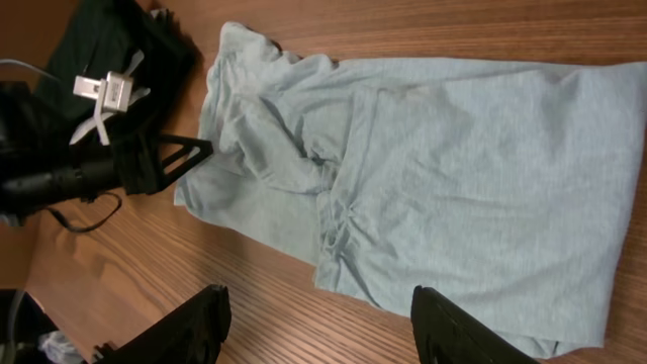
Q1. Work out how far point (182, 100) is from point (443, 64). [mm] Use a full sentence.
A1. Point (443, 64) lies at a distance from point (182, 100) of about 383 mm.

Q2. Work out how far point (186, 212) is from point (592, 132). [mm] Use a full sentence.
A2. Point (592, 132) lies at a distance from point (186, 212) of about 454 mm.

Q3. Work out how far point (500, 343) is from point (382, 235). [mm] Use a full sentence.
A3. Point (382, 235) lies at a distance from point (500, 343) of about 244 mm.

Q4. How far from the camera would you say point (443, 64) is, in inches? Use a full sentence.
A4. The range from the camera to point (443, 64) is 11 in.

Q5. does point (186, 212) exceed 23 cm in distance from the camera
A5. yes

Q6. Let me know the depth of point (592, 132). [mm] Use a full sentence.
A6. Point (592, 132) appears at a camera distance of 229 mm.

